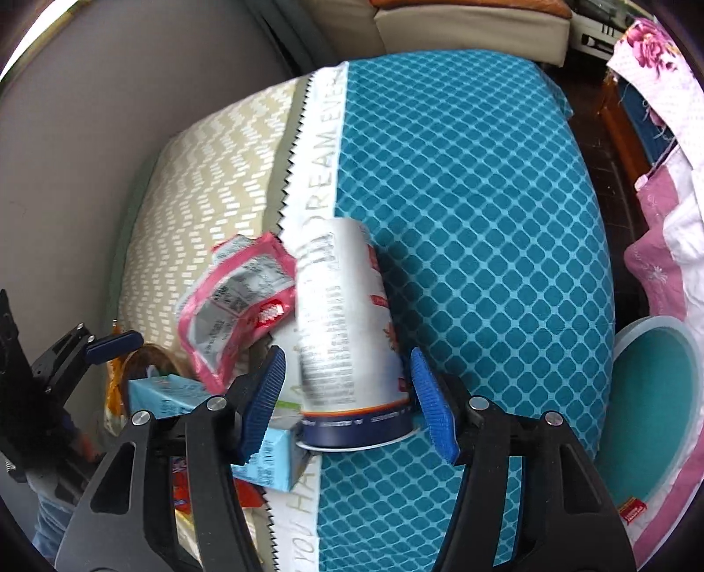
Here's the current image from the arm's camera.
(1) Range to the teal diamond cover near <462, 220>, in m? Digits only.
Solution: 0.147
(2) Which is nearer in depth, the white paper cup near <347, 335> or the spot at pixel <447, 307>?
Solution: white paper cup near <347, 335>
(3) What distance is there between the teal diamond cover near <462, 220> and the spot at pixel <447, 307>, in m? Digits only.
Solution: 0.052
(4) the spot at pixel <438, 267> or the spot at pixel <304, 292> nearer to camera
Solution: spot at pixel <304, 292>
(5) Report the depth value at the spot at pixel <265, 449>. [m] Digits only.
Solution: 0.108
